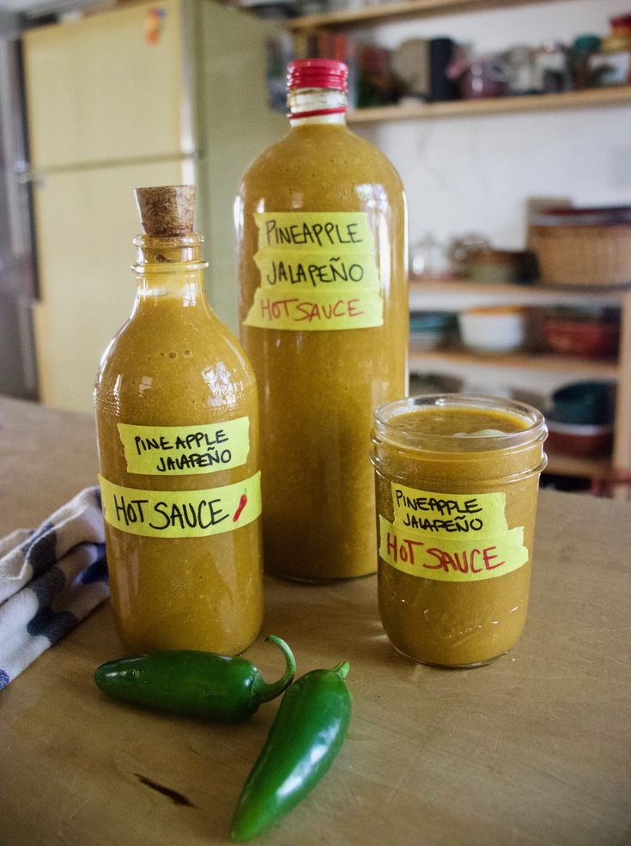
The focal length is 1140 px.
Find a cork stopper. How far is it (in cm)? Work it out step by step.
Position in the image: (166, 209)
Edge pixels: (138, 208), (194, 211)
Size in pixels = sqrt((194 - 138)^2 + (211 - 208)^2) = 56 px
True size ≈ 2.3 cm
Depth = focal length * true size / size in pixels = 1140 * 2.3 / 56 = 46.8 cm
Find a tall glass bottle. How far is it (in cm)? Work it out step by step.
Position in the image: (321, 325)
Edge pixels: (321, 59), (321, 579)
Size in pixels = 579 - 59 = 520 px
True size ≈ 25.7 cm
Depth = focal length * true size / size in pixels = 1140 * 25.7 / 520 = 56.3 cm
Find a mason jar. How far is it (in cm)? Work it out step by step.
Position in the image: (456, 523)
Edge pixels: (451, 665), (461, 394)
Size in pixels = sqrt((461 - 451)^2 + (665 - 394)^2) = 271 px
True size ≈ 11.8 cm
Depth = focal length * true size / size in pixels = 1140 * 11.8 / 271 = 49.6 cm
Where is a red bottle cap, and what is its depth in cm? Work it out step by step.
Position in the image: (317, 74)
Edge pixels: (287, 73), (348, 76)
Size in pixels = sqrt((348 - 287)^2 + (76 - 73)^2) = 61 px
True size ≈ 2.9 cm
Depth = focal length * true size / size in pixels = 1140 * 2.9 / 61 = 54.2 cm
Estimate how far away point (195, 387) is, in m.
0.485
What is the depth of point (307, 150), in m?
0.552
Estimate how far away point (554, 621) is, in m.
0.543
